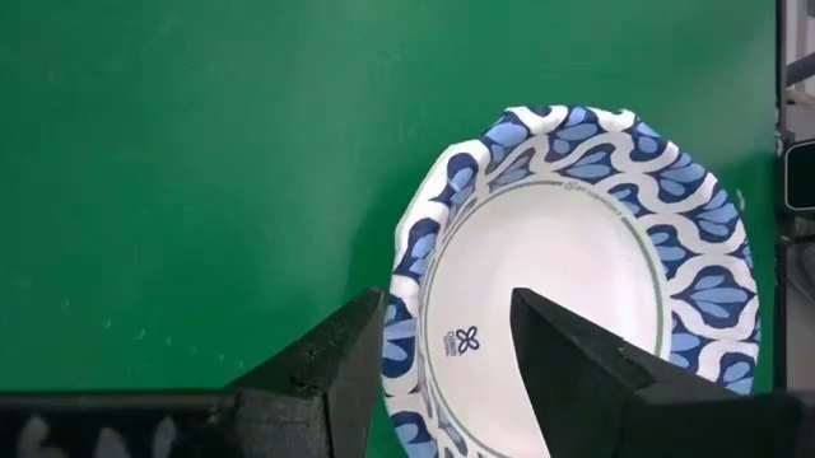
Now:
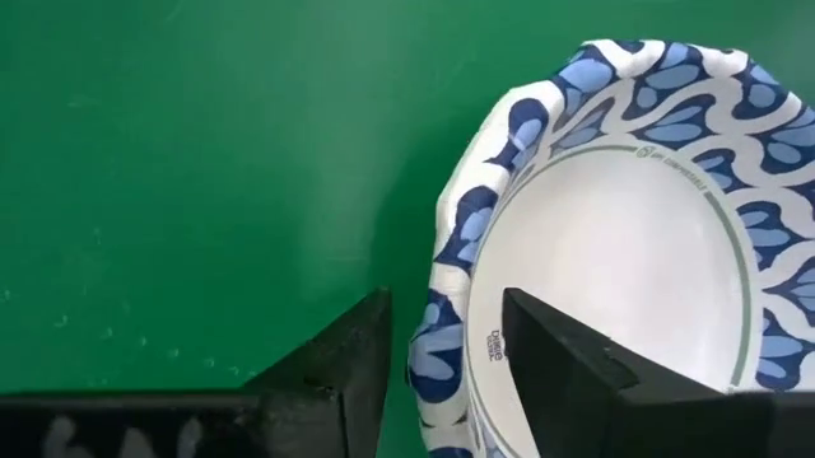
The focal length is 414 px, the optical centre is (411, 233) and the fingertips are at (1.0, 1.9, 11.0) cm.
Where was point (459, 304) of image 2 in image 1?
[411, 305]
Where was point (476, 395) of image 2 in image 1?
[433, 379]
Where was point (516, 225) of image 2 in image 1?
[467, 243]
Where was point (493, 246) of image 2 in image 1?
[447, 260]
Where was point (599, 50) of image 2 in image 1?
[516, 115]
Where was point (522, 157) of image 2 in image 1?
[459, 195]
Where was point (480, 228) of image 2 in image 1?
[426, 248]
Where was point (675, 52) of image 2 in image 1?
[576, 115]
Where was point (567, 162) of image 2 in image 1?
[506, 194]
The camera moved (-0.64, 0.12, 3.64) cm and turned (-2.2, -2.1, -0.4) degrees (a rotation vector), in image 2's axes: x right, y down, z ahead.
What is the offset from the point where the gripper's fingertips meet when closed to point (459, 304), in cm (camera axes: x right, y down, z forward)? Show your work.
Match in image 1: (411, 305)
Lens distortion: small
Without the rotation = (411, 305) rotated by (2.2, 2.1, 0.4) degrees = (426, 289)
Parallax in x = 426 - 459 = -33 px
Pixels from centre = 426 - 411 = 15 px
Depth = (focal length · move right - pixels from centre · move ahead) / parallax = (414 · (-0.64) - 15 · 3.64) / (-33) = (-264.96 - 54.6) / (-33) = -319.56 / (-33) = 9.7 cm
Right of the camera = (x - centre x) · depth / focal length = (459 - 411) · 9.7 / 414 = 1.1 cm
Down from the camera = (y - centre y) · depth / focal length = (304 - 233) · 9.7 / 414 = 1.7 cm
Offset = (right, down, depth) - fingertips = (1.1, 1.7, 9.7) - (1.0, 1.9, 11.0) = (0.1, -0.2, -1.3) cm
Between the fingers? yes
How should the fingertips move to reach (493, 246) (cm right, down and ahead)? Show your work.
Match in image 1: (447, 260)
Lens distortion: small
Without the rotation = (447, 260) rotated by (2.2, 2.1, 0.4) degrees = (462, 244)
Parallax in x = 462 - 493 = -31 px
Pixels from centre = 462 - 411 = 51 px
Depth = (focal length · move right - pixels from centre · move ahead) / parallax = (414 · (-0.64) - 51 · 3.64) / (-31) = (-264.96 - 185.64) / (-31) = -450.6 / (-31) = 14.5 cm
Right of the camera = (x - centre x) · depth / focal length = (493 - 411) · 14.5 / 414 = 2.9 cm
Down from the camera = (y - centre y) · depth / focal length = (246 - 233) · 14.5 / 414 = 0.5 cm
Offset = (right, down, depth) - fingertips = (2.9, 0.5, 14.5) - (1.0, 1.9, 11.0) = (1.9, -1.4, 3.5) cm
Between the fingers? no
